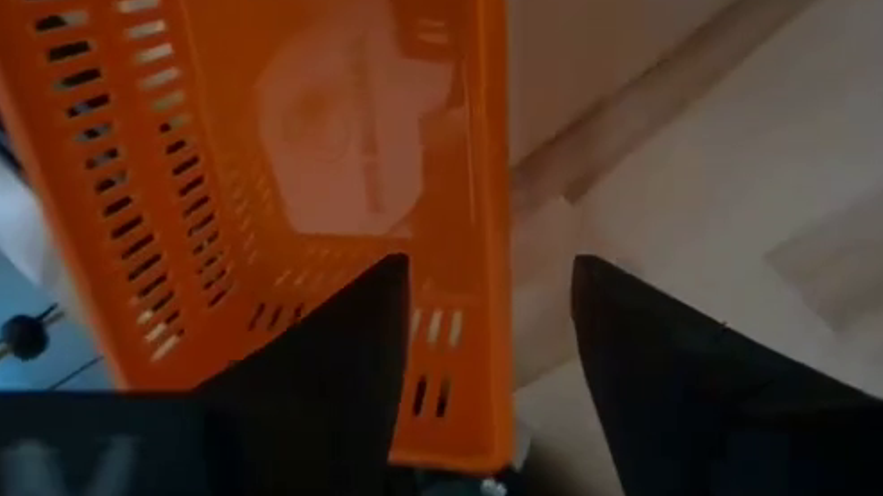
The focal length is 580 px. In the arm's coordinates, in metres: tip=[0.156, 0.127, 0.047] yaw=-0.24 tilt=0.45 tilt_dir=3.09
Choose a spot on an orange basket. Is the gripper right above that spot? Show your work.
Orange basket: at (283, 128)
Going straight down, the gripper lands at: (581, 171)
Offset right in the image ≈ -0.095 m
Offset up in the image ≈ 0.002 m
Image right, in the arm's axes = (cos(yaw), sin(yaw)) = (cos(-0.24), sin(-0.24)) = (0.971, -0.238)
Image up, in the arm's axes = (-sin(yaw), cos(yaw)) = (0.238, 0.971)
Move = offset right * image right + offset up * image up = -0.095 * (0.971, -0.238) + 0.002 * (0.238, 0.971) = (-0.092, 0.025) m
Target = tip + move = (0.156, 0.127) + (-0.092, 0.025) = (0.064, 0.152) m
Length of the move = sqrt((-0.092)^2 + 0.025^2) = 0.095 m
Lined up (within 0.02 m)? 0.095 >= 0.02, so no
